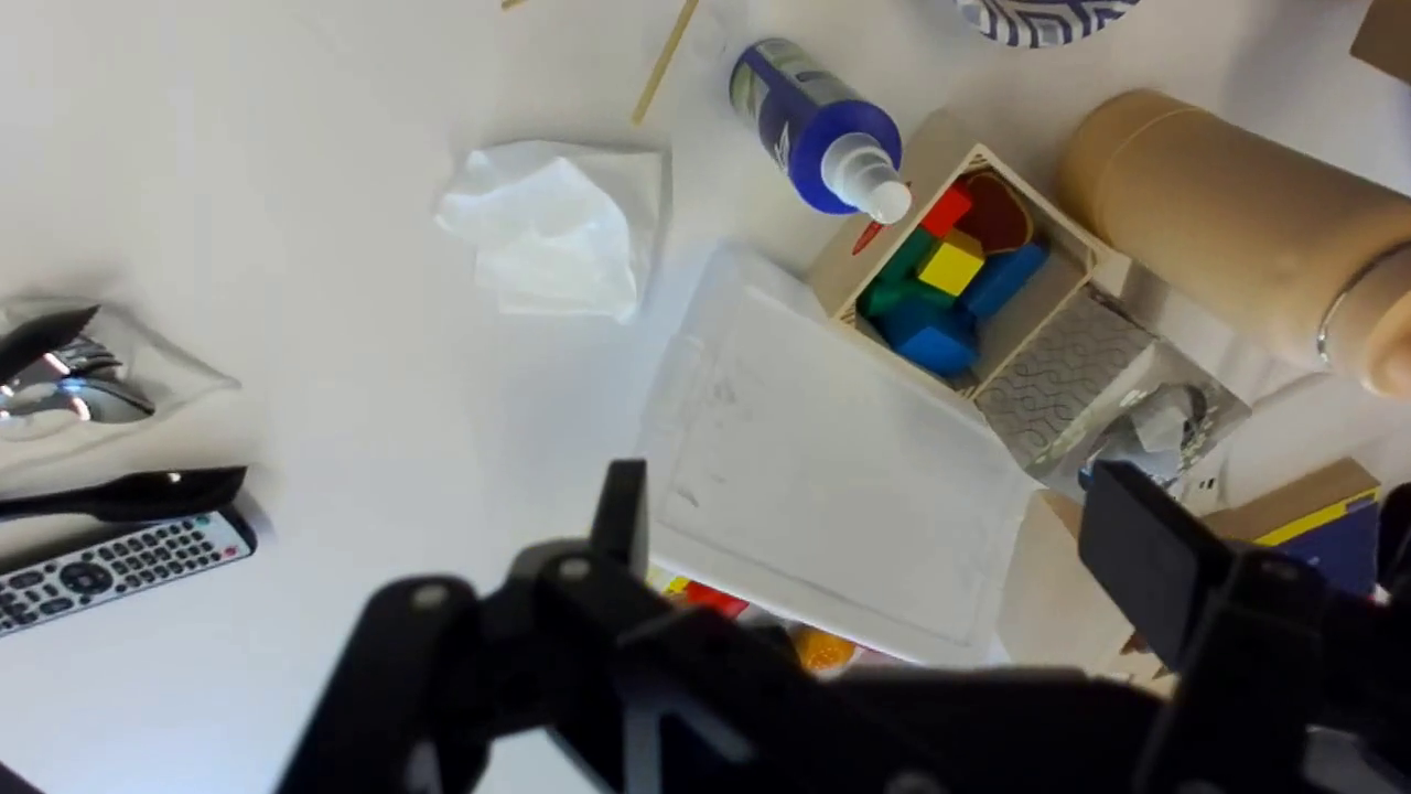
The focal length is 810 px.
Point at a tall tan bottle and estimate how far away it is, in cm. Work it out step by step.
Position in the image: (1261, 229)
Edge pixels: (1220, 317), (1291, 150)
Apparent span = √((1291 − 1220)² + (317 − 150)²) = 181 px
Physical span ≈ 9.2 cm
Distance = focal length × physical span / apparent span = 810 × 9.2 / 181 = 41.2 cm
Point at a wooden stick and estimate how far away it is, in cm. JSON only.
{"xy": [648, 89], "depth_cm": 46.6}
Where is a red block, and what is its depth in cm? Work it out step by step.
Position in the image: (952, 205)
Edge pixels: (928, 231), (966, 190)
Apparent span = √((966 − 928)² + (231 − 190)²) = 56 px
Physical span ≈ 3.3 cm
Distance = focal length × physical span / apparent span = 810 × 3.3 / 56 = 47.7 cm
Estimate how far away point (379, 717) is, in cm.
8.6
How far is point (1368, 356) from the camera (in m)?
0.36
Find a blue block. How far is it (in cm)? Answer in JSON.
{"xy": [1006, 271], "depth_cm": 55.5}
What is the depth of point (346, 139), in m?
0.45
